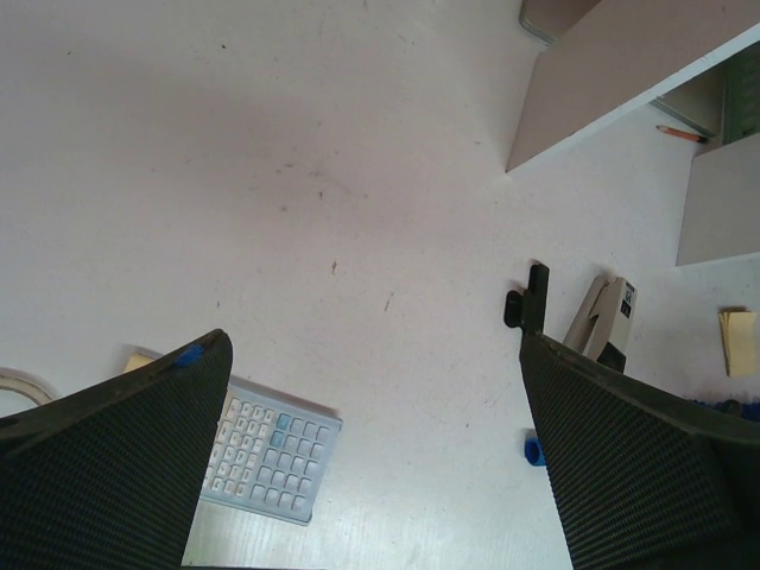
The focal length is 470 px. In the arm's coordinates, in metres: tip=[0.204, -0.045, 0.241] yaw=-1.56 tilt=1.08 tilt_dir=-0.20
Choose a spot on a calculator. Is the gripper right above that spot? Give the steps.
Calculator: pixel (273, 444)
Where the gripper would land: (270, 354)
Error right in the picture ≈ 0.003 m
Error up in the picture ≈ -0.067 m
Picture right, in the arm's axes = (cos(yaw), sin(yaw)) = (cos(-1.56), sin(-1.56)) = (0.011, -1.000)
Picture up, in the arm's axes = (-sin(yaw), cos(yaw)) = (1.000, 0.011)
Move = error right × picture right + error up × picture up = 0.003 × (0.011, -1.000) + (-0.067) × (1.000, 0.011) = (-0.067, -0.004) m
Goal = tip + move = (0.204, -0.045) + (-0.067, -0.004) = (0.137, -0.049) m
Length of the move = √((-0.067)² + (-0.004)²) = 0.067 m
Lined up (within 0.02 m)? 0.067 ≥ 0.02, so no
